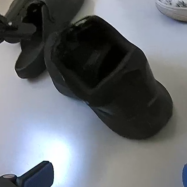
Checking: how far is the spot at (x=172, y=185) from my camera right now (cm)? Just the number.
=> 23.1
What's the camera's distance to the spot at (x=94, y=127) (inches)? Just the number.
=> 12.6
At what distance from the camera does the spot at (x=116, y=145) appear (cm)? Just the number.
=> 29.0
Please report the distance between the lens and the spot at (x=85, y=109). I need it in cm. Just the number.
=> 34.5
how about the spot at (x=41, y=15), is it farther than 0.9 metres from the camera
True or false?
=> false
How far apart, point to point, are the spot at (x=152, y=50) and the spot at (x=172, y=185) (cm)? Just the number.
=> 21.2
